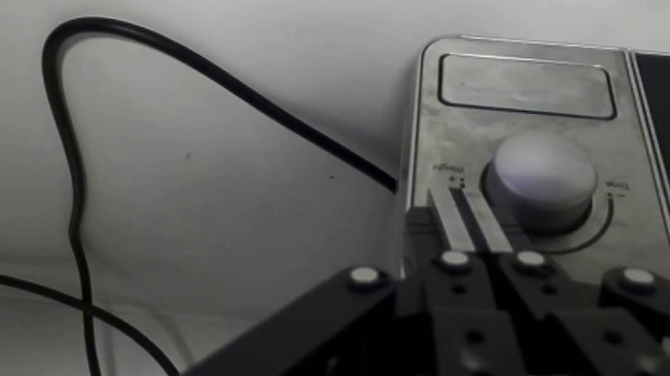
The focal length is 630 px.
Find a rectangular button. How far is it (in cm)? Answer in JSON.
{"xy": [527, 86], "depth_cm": 22.5}
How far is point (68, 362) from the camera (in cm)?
48.5
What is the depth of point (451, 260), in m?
0.124
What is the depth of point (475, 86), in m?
0.225
